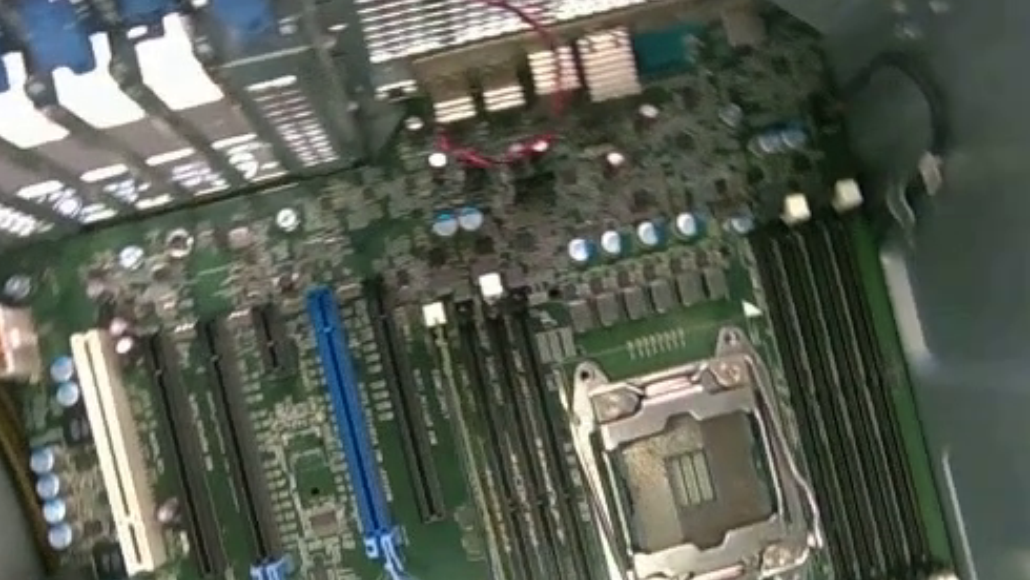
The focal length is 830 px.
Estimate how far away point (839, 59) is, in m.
0.304
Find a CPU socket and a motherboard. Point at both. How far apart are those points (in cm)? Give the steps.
CPU socket: pixel (703, 499), depth ~ 30.7 cm
Motherboard: pixel (545, 375), depth ~ 30.6 cm
Gap in the image plane ~ 7.4 cm
Depth gap = 30.7 - 30.6 = 0.1 cm
Total distance = sqrt(gap in the image plane**2 + depth gap**2) = sqrt(7.4**2 + 0.1**2) = 7.4 cm
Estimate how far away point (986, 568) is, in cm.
29.6
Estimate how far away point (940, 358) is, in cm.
29.6
